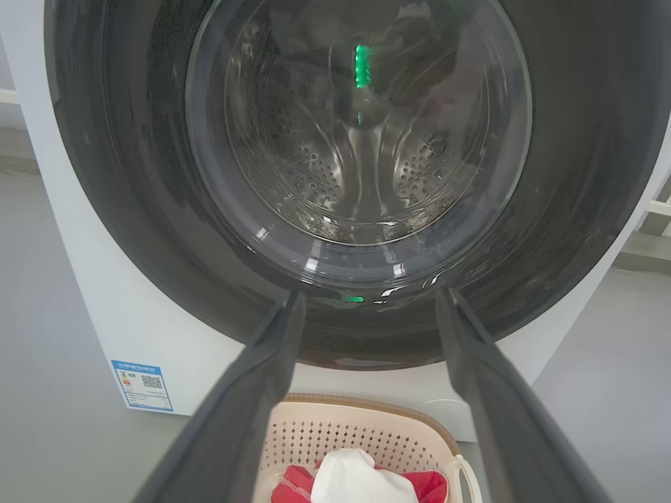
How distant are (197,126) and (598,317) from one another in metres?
1.084

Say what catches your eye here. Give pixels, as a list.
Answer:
- drum (355,161)

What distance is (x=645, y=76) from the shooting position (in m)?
0.208

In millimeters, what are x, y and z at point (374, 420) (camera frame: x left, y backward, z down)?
(-52, -446, 223)

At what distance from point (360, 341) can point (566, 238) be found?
228 millimetres

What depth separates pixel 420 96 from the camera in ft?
0.971

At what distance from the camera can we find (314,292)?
36.9 cm

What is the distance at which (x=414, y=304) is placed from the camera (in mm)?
354

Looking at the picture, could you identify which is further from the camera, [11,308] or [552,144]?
[11,308]

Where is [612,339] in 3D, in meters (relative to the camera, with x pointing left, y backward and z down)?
(-0.721, -0.809, 0.231)

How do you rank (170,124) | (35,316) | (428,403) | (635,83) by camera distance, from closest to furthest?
(635,83) < (170,124) < (428,403) < (35,316)

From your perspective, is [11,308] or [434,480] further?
[11,308]

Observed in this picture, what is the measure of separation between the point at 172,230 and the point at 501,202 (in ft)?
1.007

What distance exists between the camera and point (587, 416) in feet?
1.993

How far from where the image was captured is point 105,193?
1.016 ft

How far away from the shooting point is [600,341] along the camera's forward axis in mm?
801

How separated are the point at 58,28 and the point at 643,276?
159.7 centimetres

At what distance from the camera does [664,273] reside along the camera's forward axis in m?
1.127
